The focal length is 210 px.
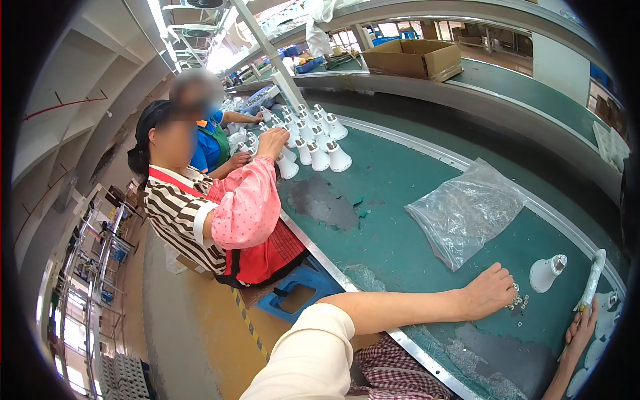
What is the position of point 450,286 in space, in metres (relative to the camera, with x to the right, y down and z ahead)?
(0.220, 0.144, 0.289)

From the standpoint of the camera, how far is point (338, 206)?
1.627 ft

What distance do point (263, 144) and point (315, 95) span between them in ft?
2.671

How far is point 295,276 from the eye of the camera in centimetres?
80.8

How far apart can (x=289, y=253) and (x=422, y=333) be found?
0.514 m

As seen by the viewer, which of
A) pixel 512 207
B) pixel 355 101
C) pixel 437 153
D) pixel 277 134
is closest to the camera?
pixel 512 207

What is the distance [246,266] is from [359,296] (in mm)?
501

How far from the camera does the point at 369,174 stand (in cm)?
52.2

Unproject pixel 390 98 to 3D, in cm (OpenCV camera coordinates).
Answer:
(26.8, -43.6, 72.8)

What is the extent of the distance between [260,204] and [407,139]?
431mm

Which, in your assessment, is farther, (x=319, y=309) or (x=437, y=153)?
(x=437, y=153)

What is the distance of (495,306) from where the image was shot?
0.184 metres

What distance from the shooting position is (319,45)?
0.428m

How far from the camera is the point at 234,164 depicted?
2.753 feet

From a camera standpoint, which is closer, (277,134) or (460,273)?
(460,273)

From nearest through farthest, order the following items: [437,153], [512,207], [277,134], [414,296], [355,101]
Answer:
[414,296] < [512,207] < [437,153] < [277,134] < [355,101]

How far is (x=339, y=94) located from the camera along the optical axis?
3.446 feet

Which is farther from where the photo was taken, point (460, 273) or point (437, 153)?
point (437, 153)

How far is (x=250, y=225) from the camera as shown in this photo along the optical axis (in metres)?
0.388

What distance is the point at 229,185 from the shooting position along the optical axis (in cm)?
72.0

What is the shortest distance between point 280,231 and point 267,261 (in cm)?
12.3

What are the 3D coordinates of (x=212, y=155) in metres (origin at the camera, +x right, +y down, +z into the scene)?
(-0.552, -0.238, 0.873)

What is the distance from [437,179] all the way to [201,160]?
96.1 cm
